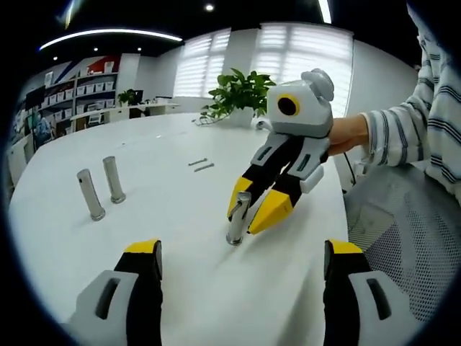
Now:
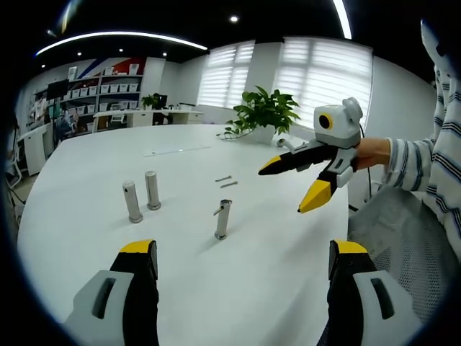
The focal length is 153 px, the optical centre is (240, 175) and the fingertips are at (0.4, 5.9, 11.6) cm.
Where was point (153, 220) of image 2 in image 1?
[116, 215]
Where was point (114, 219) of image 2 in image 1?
[78, 218]
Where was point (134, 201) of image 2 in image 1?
[91, 193]
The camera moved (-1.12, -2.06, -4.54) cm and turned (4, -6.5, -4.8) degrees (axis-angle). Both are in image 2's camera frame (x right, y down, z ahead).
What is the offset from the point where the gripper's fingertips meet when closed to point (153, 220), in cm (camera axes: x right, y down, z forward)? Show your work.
Match in image 1: (116, 215)
Lens distortion: too large to triangulate
Depth by eye ≈ 20.7 cm
Right of the camera ≈ -13.8 cm
Down from the camera ≈ 7.0 cm
Offset = (right, down, depth) − fingertips = (-13.8, 7.0, 20.7) − (0.4, 5.9, 11.6) = (-14.2, 1.1, 9.1) cm
Between the fingers? no
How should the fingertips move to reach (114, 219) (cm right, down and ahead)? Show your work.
Match in image 1: (78, 218)
Lens distortion: too large to triangulate
Depth by eye ≈ 17.6 cm
Right of the camera ≈ -20.3 cm
Down from the camera ≈ 7.0 cm
Offset = (right, down, depth) − fingertips = (-20.3, 7.0, 17.6) − (0.4, 5.9, 11.6) = (-20.7, 1.1, 6.0) cm
Between the fingers? no
